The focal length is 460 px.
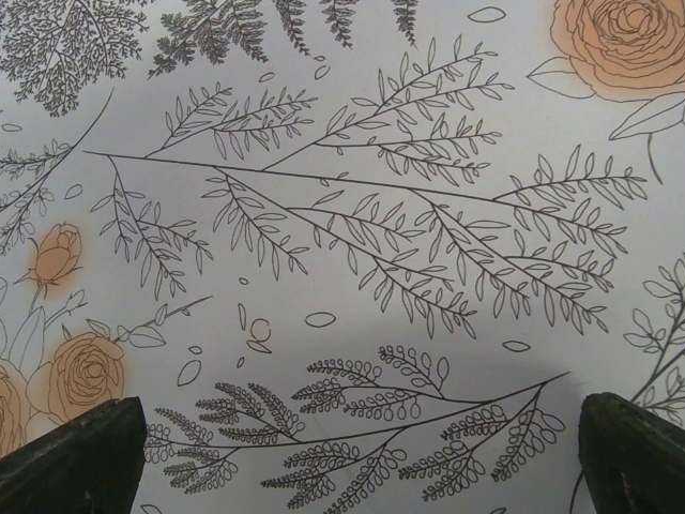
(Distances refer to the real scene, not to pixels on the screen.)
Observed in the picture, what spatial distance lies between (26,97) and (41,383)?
0.318 ft

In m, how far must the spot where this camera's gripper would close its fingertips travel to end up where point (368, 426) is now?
0.016

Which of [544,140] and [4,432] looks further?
[4,432]

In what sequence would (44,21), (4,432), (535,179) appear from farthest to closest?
1. (44,21)
2. (4,432)
3. (535,179)

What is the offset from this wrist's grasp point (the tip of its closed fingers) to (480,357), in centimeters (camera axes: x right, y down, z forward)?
(2.8, -1.1, 1.1)

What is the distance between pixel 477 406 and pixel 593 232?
4.7 cm

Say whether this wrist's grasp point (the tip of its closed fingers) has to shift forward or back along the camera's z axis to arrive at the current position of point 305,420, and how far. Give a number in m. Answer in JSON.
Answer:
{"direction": "forward", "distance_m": 0.019}

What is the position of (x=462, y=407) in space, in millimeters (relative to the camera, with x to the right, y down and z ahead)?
(28, 34, 105)

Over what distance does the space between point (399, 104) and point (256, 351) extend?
0.075 meters

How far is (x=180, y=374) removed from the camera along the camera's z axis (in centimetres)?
12.6

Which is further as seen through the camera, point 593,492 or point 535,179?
point 535,179

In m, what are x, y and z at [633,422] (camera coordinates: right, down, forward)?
(0.048, 0.028, 0.075)

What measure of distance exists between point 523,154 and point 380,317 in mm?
53

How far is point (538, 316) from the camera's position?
104mm

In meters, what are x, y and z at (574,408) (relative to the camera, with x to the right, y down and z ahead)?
(0.050, 0.033, 0.099)

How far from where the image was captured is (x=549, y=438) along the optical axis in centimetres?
9.9

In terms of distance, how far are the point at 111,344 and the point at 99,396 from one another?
0.015 metres

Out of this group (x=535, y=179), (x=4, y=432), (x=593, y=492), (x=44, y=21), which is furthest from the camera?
(x=44, y=21)

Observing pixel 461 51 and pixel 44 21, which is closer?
pixel 461 51

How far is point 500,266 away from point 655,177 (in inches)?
1.55

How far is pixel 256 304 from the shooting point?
0.404ft

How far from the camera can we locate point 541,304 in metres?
0.104

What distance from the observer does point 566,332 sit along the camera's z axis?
0.101 metres

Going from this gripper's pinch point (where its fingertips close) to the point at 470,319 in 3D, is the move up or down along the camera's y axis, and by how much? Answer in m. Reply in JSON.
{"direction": "up", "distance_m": 0.020}

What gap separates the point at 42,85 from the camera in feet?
0.521

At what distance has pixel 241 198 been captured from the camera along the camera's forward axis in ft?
0.426

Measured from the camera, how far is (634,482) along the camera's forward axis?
0.076 m
